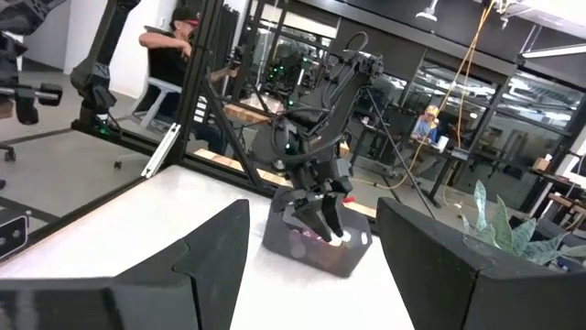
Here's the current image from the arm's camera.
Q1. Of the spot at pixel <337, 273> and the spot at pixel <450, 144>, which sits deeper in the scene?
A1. The spot at pixel <450, 144>

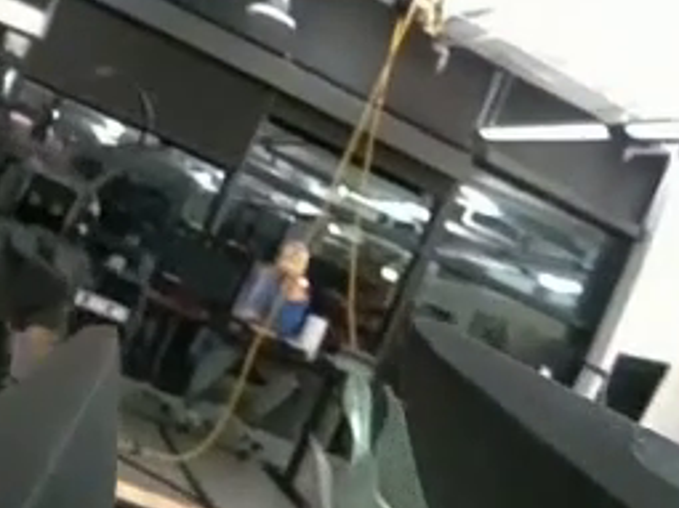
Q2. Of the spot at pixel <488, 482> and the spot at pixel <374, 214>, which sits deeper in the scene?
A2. The spot at pixel <374, 214>

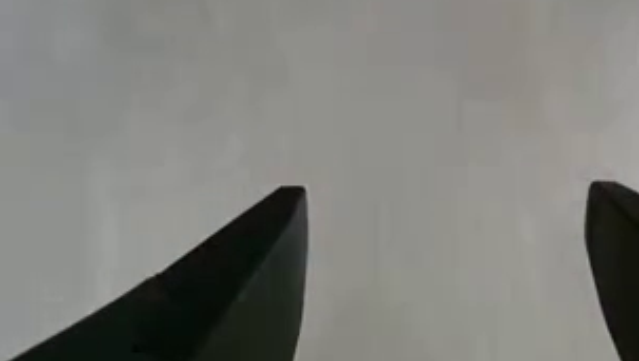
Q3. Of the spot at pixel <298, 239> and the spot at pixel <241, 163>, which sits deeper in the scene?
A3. The spot at pixel <241, 163>

